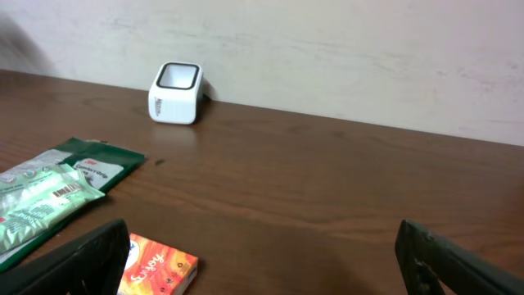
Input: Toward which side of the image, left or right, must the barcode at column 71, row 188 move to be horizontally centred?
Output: right
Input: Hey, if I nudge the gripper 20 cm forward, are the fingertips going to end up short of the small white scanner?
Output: yes
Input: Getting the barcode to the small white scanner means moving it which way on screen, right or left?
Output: right
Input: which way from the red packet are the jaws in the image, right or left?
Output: right
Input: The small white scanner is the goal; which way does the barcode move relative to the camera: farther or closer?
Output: farther
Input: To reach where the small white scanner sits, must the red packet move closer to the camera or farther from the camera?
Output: farther
